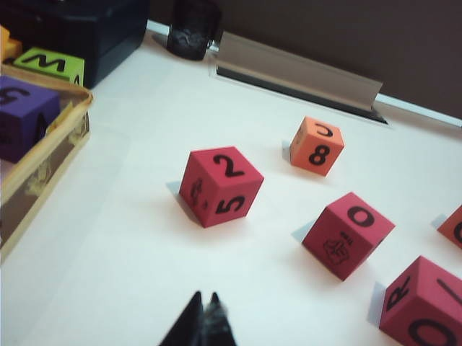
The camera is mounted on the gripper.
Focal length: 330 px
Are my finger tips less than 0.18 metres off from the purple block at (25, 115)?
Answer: nope
